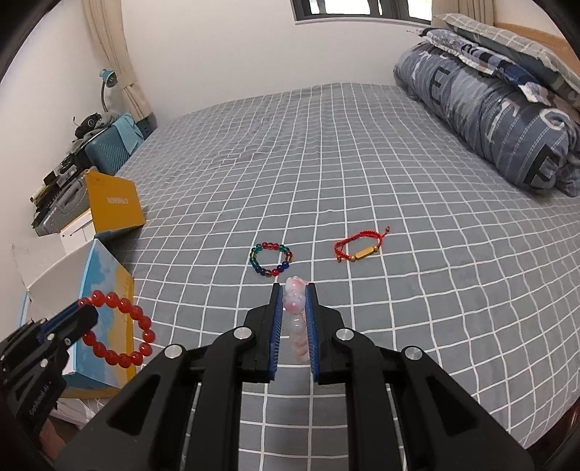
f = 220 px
Query: Depth check: which is nearer the camera, the point at (322, 52) or the point at (441, 352)? Reply in plain English.
Result: That would be the point at (441, 352).
Query: What distance is the point at (385, 365) from the camera at (cm)? Reply in plain English.
Result: 6.6 cm, roughly.
Query: The point at (251, 72) — depth (cm)? Reply in plain English.
Result: Estimated at 89.2 cm.
Query: How far are the point at (441, 352) and the point at (385, 365) from each other (cm)? Reply in plain English.
Result: About 20.0 cm apart.
